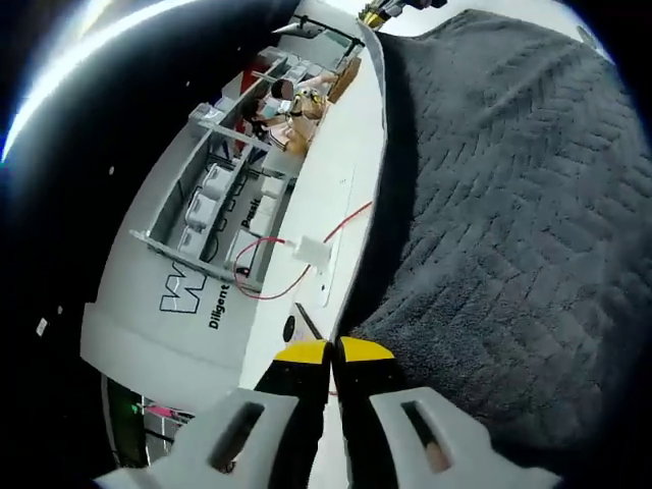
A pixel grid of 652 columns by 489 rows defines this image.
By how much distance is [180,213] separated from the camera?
2099 mm

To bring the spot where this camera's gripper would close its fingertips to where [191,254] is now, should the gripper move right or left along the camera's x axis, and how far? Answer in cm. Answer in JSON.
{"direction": "left", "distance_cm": 127.0}

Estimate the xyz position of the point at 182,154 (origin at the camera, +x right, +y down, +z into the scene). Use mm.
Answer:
(-2057, -1246, 2308)

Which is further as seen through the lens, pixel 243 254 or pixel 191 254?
pixel 243 254

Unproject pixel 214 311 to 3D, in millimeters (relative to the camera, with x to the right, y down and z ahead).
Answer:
(-1302, 766, 2096)

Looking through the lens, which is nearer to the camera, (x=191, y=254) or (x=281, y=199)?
(x=191, y=254)

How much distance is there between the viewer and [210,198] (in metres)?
1.93

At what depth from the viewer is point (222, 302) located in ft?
7.13

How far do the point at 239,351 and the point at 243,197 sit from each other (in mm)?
1941

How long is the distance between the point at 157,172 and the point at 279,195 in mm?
1799

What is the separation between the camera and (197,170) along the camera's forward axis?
2.09 meters

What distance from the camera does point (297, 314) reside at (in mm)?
403

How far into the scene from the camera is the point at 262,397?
55mm

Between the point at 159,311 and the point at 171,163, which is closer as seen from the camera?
the point at 159,311

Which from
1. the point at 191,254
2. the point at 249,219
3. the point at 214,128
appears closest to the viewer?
the point at 191,254

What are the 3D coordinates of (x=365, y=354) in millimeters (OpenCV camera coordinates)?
(16, 50, 87)

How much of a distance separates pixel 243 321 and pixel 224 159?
2.15 metres

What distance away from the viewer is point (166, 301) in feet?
5.99

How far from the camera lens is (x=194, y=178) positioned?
2132 millimetres

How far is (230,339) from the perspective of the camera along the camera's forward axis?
2084 mm

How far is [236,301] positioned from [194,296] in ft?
1.69

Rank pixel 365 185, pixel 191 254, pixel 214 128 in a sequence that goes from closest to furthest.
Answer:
pixel 365 185, pixel 191 254, pixel 214 128

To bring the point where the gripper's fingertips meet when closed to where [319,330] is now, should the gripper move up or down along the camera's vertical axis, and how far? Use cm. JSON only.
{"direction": "down", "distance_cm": 9.1}

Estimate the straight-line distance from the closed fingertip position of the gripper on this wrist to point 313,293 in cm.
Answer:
28.8

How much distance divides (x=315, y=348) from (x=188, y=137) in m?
3.51

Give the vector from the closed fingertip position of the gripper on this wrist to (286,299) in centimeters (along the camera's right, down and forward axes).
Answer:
(-10.7, 9.1, 40.5)

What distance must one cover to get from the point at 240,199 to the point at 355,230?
2.62 meters
